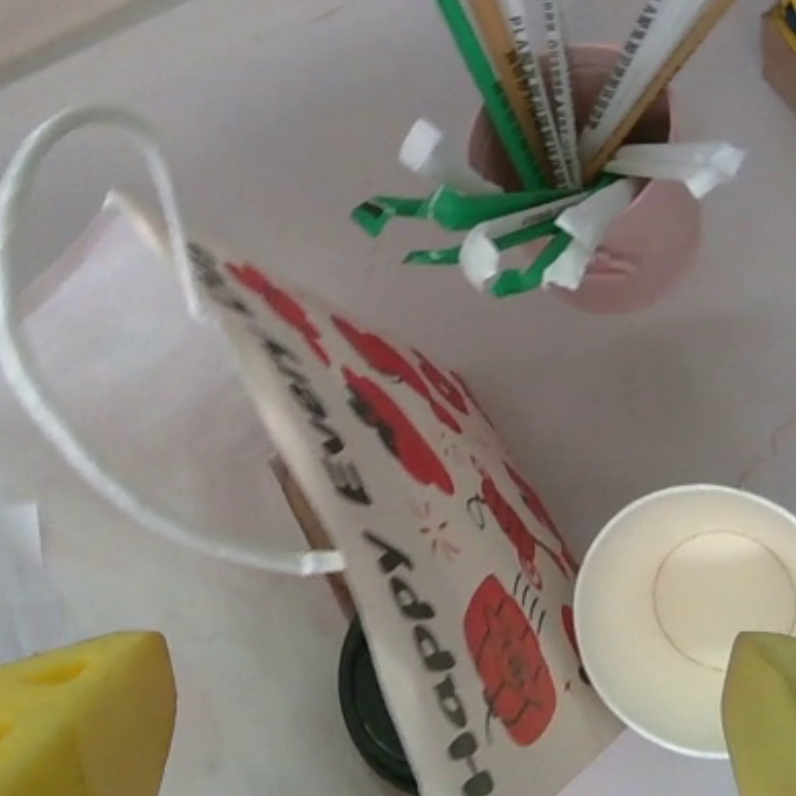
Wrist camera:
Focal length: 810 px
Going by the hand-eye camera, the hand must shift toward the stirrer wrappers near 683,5 up.
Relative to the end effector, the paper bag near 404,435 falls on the left.
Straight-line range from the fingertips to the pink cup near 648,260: 12.7 in.
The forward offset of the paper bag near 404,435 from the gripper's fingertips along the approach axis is 6.8 in.
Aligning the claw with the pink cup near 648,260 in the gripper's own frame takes 3.8 in to the right and 1.9 in down.
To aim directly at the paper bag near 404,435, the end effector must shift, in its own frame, down.
